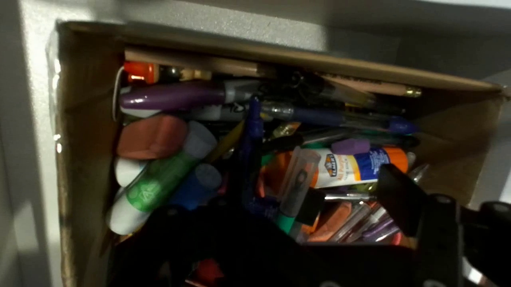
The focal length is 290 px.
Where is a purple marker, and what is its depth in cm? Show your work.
Location: (181, 96)
Opposite edges: (119, 100), (257, 90)
Apparent size = √((257 - 119)² + (100 - 90)²) = 138 px
Physical size ≈ 6.7 cm
Distance from the camera = focal length × physical size / apparent size = 290 × 6.7 / 138 = 14.1 cm
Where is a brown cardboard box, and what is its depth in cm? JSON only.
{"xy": [456, 109], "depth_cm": 19.6}
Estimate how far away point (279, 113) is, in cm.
15.5
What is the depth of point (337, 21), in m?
0.212
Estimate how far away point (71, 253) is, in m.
0.117
